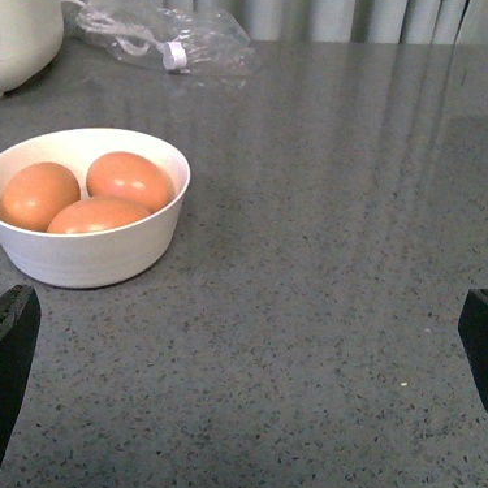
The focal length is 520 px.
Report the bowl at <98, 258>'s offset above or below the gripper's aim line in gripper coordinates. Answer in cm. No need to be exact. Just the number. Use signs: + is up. -9
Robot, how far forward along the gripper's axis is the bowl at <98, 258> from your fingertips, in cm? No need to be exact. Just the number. 13
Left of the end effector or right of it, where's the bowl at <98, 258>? left
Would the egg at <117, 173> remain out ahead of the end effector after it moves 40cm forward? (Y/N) N.
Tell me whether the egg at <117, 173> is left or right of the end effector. left
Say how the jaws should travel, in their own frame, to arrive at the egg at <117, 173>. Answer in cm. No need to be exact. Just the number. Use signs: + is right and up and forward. [-6, -8, 19]
